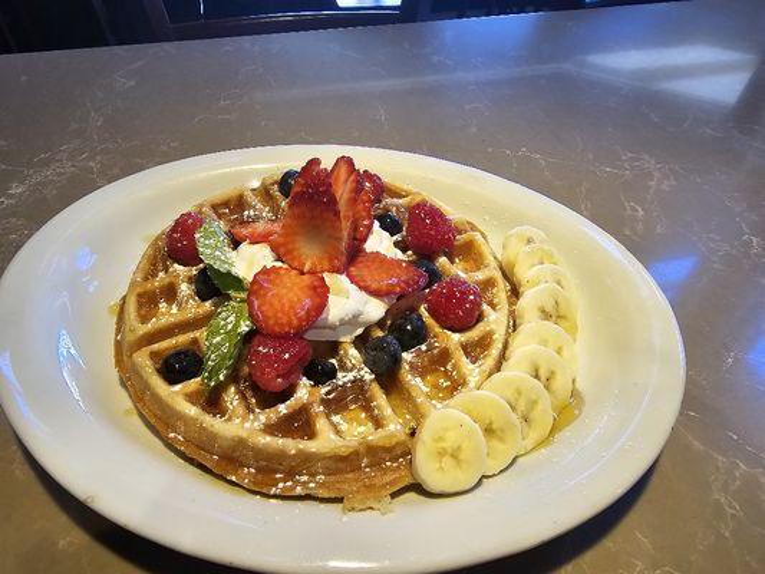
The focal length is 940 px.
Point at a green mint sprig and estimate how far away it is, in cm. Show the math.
Location: (224, 342)
Edges: (208, 392), (237, 302)
Apparent size = √((237 − 208)² + (392 − 302)²) = 95 px
Physical size ≈ 3.9 cm
Depth = focal length × physical size ÷ apparent size = 940 × 3.9 ÷ 95 = 38.6 cm
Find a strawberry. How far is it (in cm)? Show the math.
Location: (355, 201)
Edges: (350, 158), (359, 250)
Apparent size = √((359 − 350)² + (250 − 158)²) = 92 px
Physical size ≈ 4.2 cm
Depth = focal length × physical size ÷ apparent size = 940 × 4.2 ÷ 92 = 42.9 cm
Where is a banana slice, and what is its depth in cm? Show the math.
Location: (493, 426)
Edges: (472, 391), (511, 461)
Apparent size = √((511 − 472)² + (461 − 391)²) = 80 px
Physical size ≈ 3.2 cm
Depth = focal length × physical size ÷ apparent size = 940 × 3.2 ÷ 80 = 37.6 cm
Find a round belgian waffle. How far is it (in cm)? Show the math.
Location: (304, 415)
Edges: (121, 375), (491, 372)
Apparent size = √((491 − 121)² + (375 − 372)²) = 370 px
Physical size ≈ 15.6 cm
Depth = focal length × physical size ÷ apparent size = 940 × 15.6 ÷ 370 = 39.6 cm
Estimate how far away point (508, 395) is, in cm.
38.9
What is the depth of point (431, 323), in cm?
43.1
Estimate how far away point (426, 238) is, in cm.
45.6
